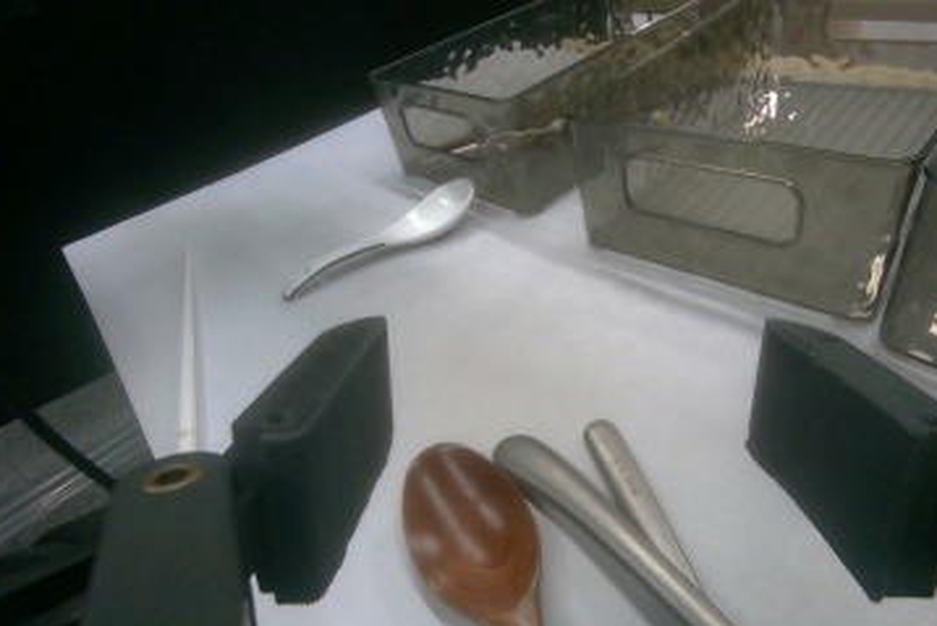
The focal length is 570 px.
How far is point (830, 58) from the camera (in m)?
0.421
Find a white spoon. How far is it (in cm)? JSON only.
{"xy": [433, 216], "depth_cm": 36.4}
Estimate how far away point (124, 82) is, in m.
0.977
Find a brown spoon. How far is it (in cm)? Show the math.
Location: (472, 535)
Edge pixels: (407, 540), (538, 532)
Size in pixels = sqrt((538 - 407)^2 + (540 - 532)^2) = 131 px
Real size ≈ 4.3 cm
Distance = focal length * real size / size in pixels = 570 * 4.3 / 131 = 18.7 cm
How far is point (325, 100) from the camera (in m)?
1.132
